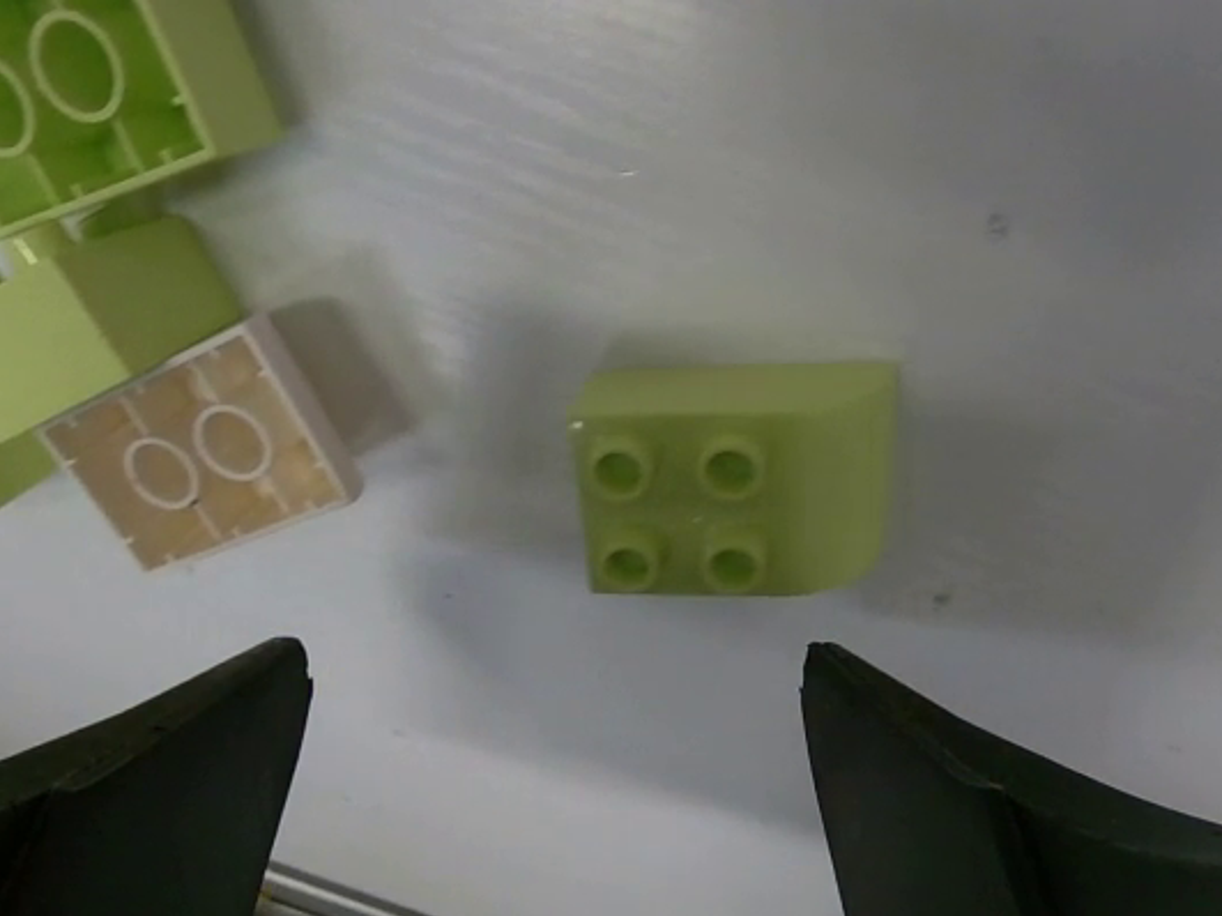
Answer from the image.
I'm curious how wide the larger yellow-green brick at 737,477 is. (Unit: inches)

1.9

Guess how far the larger yellow-green brick at 737,477 is from the lens. (Unit: inches)

5.2

